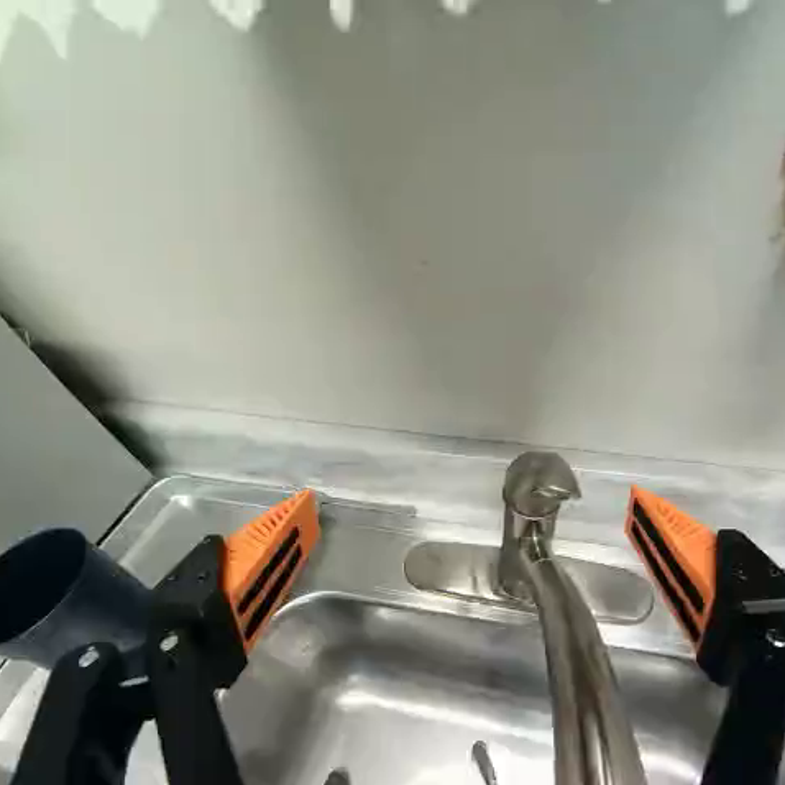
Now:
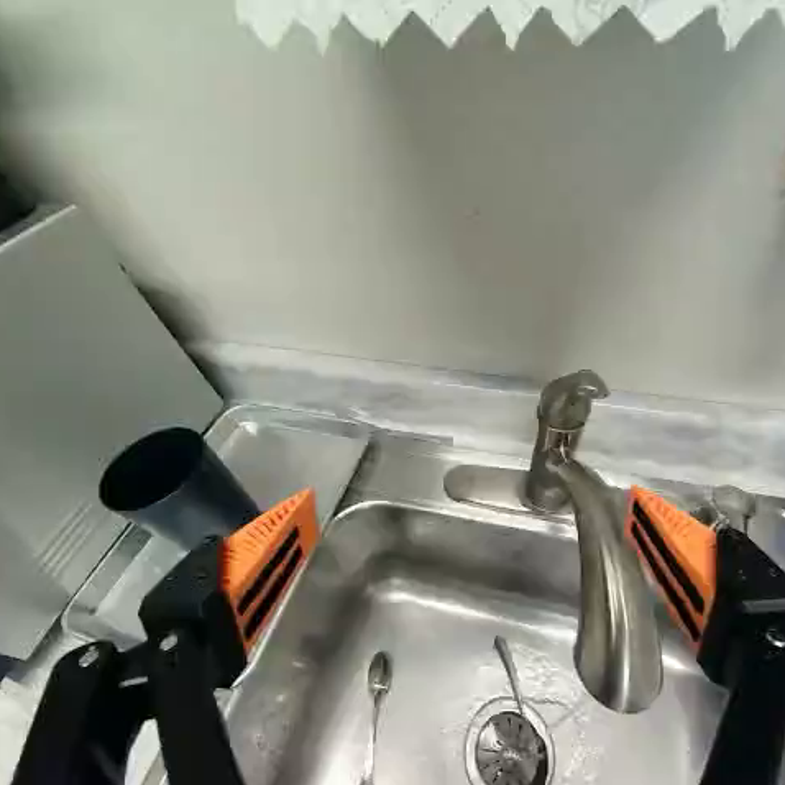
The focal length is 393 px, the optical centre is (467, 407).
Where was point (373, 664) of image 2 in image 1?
[328, 782]
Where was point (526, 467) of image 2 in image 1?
[498, 545]
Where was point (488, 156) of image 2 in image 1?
[430, 201]
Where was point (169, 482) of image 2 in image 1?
[57, 592]
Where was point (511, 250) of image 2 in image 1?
[466, 304]
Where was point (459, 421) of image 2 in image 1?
[422, 489]
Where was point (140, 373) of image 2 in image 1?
[38, 453]
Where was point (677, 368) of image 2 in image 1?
[664, 429]
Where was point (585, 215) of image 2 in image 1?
[547, 265]
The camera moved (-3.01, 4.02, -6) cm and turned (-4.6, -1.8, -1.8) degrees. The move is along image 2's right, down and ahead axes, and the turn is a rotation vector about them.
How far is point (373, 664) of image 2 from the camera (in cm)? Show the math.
Match in image 1: (328, 782)
Lens distortion: too large to triangulate
Depth by eye ≈ 54.9 cm
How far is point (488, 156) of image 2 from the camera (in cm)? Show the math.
Match in image 1: (430, 201)
Lens distortion: small
Corrected for the turn = (430, 201) rotated by (4.6, 1.8, 1.8) degrees = (448, 159)
Disparity in x = 448 − 488 = -40 px
Pixels from centre = 448 − 467 = -19 px
Depth = (focal length × move right − pixels from centre × move ahead) / disparity = (393 × (-3.01) − (-19) × (-6)) / (-40) = (-1182.93 − 114) / (-40) = -1296.93 / (-40) = 32.4 cm
